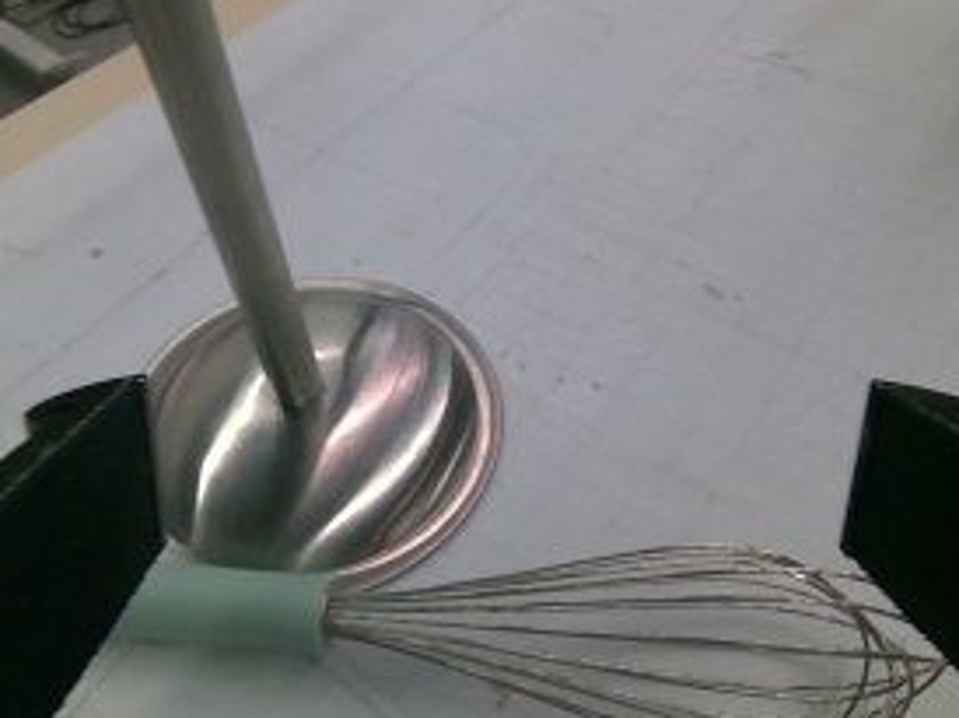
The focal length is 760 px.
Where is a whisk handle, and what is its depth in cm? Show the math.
Location: (201, 607)
Opposite edges: (219, 647), (224, 570)
Apparent size = sqrt((224 - 219)^2 + (647 - 570)^2) = 77 px
Actual size ≈ 2.3 cm
Distance = focal length * actual size / apparent size = 760 * 2.3 / 77 = 22.7 cm
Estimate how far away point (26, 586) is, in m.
0.068
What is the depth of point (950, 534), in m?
0.078
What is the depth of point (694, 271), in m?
0.333
